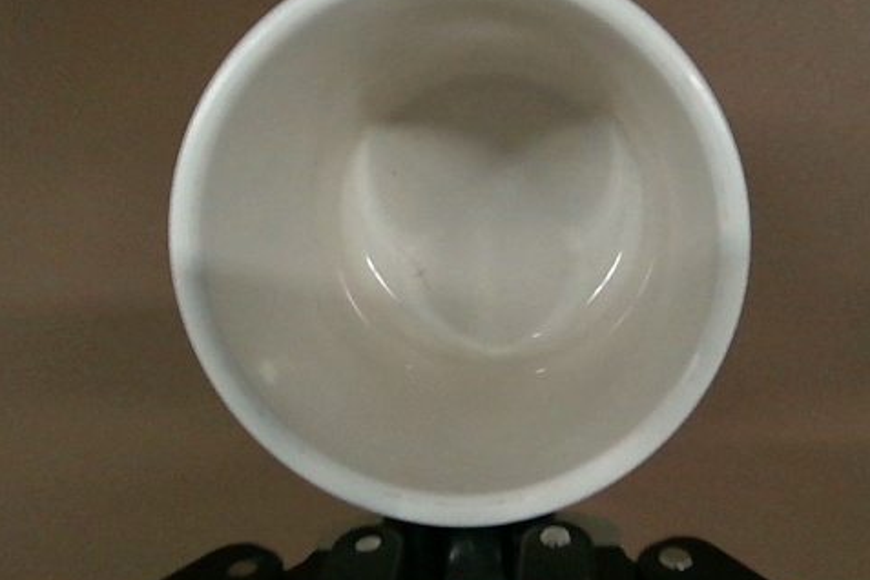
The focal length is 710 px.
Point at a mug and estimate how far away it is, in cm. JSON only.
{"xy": [469, 239], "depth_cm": 18.2}
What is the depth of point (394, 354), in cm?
16.8
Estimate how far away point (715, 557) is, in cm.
11.0
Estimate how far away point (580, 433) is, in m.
0.135
